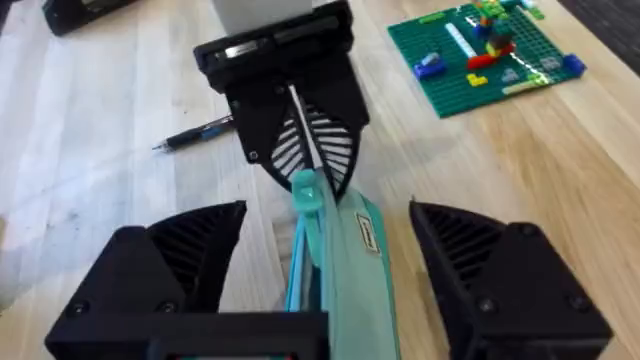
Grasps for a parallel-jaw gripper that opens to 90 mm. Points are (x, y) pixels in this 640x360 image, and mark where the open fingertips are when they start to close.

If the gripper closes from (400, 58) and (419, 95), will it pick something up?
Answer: No

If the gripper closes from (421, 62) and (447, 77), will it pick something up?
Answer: Yes

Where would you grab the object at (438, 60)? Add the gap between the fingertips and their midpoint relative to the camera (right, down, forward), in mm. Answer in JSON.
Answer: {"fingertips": [[429, 92], [434, 51]], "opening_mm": 65, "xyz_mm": [121, -117, 413]}

